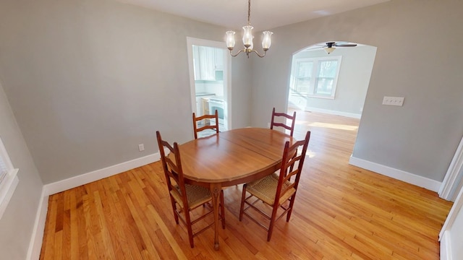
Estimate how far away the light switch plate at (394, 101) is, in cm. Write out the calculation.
Endpoints: (382, 100), (403, 101)
True span ≈ 29.9 cm
Span in the image = √((403 - 382)² + (101 - 100)²) = 21 px
Focal length ≈ 170 px
Depth = focal length × true span / span in the image = 170 × 29.9 / 21 = 242.0 cm
